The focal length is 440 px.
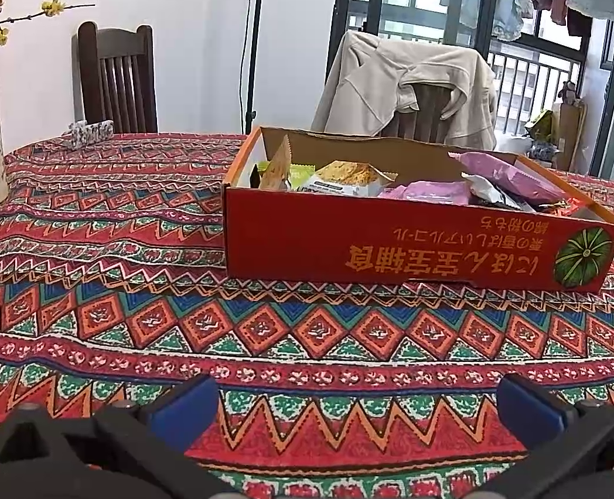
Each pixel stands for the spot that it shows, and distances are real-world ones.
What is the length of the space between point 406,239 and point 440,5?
83.58 inches

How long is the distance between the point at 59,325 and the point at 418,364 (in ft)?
0.73

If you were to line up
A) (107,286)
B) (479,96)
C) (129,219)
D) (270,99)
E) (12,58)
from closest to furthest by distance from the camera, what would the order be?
(107,286)
(129,219)
(12,58)
(479,96)
(270,99)

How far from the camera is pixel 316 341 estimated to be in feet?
0.85

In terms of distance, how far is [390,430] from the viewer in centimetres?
19.9

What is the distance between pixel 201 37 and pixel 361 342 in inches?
70.72

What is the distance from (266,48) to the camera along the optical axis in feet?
5.70

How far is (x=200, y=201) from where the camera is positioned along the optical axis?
456mm

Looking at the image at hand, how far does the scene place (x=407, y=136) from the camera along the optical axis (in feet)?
4.26

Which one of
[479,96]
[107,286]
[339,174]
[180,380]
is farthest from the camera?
[479,96]

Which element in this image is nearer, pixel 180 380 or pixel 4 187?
pixel 180 380

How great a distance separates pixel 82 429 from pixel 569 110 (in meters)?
4.35

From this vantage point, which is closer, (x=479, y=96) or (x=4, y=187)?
(x=4, y=187)

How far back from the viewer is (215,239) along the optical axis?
0.38 metres

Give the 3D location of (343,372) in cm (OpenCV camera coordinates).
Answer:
(1.9, 6.8, 23.8)

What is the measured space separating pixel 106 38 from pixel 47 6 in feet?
1.46

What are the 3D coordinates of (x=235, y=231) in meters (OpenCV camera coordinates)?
(-0.050, -0.013, 0.302)

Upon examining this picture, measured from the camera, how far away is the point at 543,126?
359.9 centimetres

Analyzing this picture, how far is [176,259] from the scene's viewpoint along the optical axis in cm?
34.1

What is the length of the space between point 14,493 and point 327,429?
16.5 cm

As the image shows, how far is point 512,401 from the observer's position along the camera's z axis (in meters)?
0.11

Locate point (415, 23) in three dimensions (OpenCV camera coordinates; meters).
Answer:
(0.520, -1.155, 1.971)

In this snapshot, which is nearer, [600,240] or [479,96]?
[600,240]
